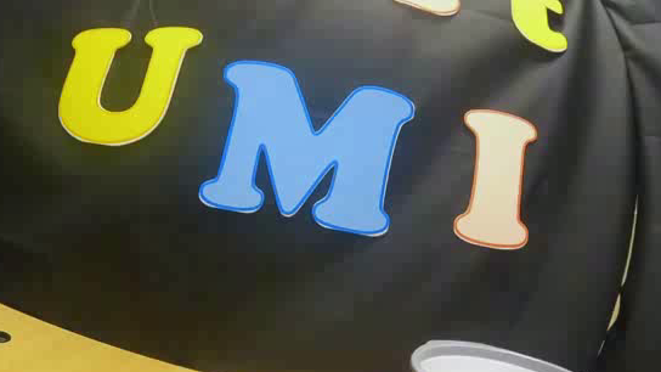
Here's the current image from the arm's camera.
**Question:** camera to the point at (192, 337) distance pls
(Unit: centimeters)
**Answer:** 52.1cm.

**Question:** The point at (320, 321) — depth? (Unit: centimeters)
**Answer:** 54.0cm.

**Question:** How far into the scene is the point at (301, 244), counting from the camera? (Unit: centimeters)
**Answer:** 54.4cm.

**Question:** Depth reading at the point at (266, 291)? (Unit: centimeters)
**Answer:** 53.6cm.

**Question:** Camera distance of the point at (344, 217)? (Unit: centimeters)
**Answer:** 55.4cm.

**Question:** How far would I have to move to get from the point at (320, 321) to the point at (301, 244) in a straight line? (Unit: centimeters)
**Answer:** 12.9cm.

